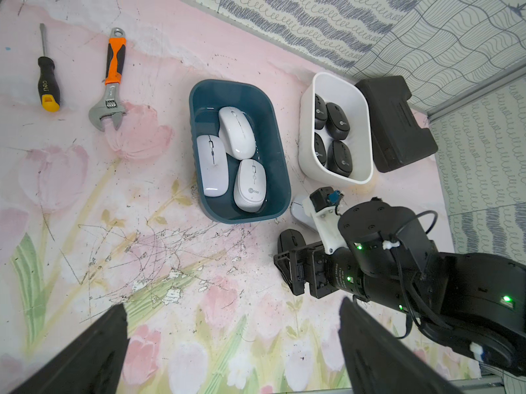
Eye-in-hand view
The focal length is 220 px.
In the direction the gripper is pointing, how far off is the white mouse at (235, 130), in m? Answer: Approximately 0.367 m.
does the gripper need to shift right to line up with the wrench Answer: Nope.
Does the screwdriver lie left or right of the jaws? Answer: Left.
